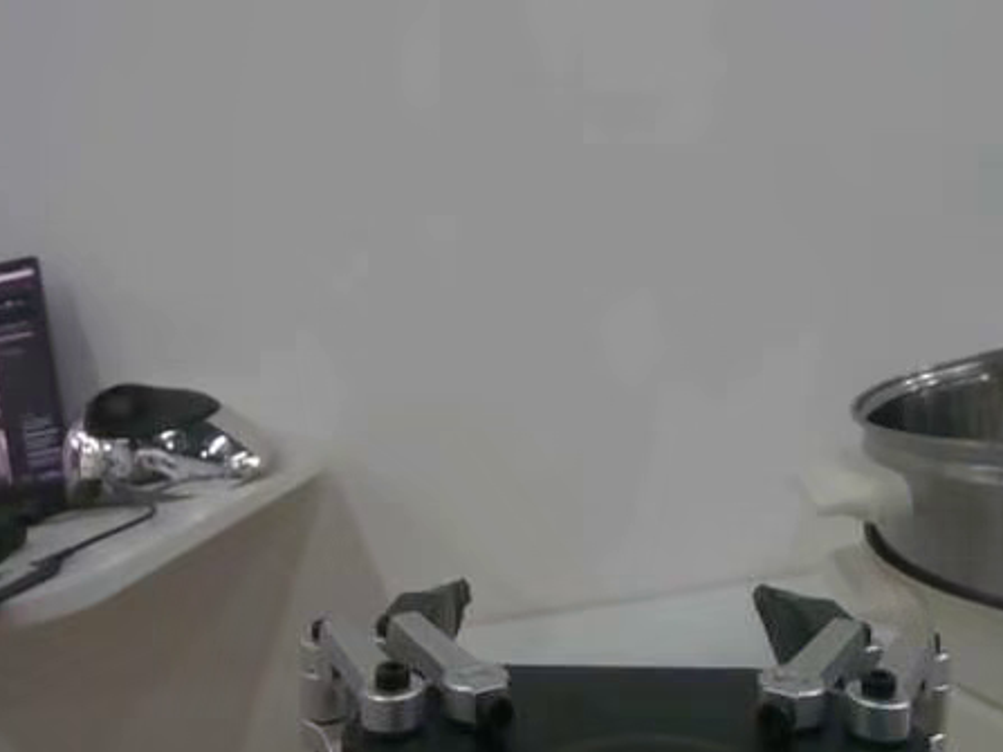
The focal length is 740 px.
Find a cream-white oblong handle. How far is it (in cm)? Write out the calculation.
Location: (856, 488)
Edges: (802, 487), (907, 487)
Size in the image = 907 - 802 = 105 px
Real size: about 5.1 cm
Depth = focal length * real size / size in the image = 740 * 5.1 / 105 = 35.9 cm
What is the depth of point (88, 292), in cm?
78.8
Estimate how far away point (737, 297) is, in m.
0.72
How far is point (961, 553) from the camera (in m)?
0.32
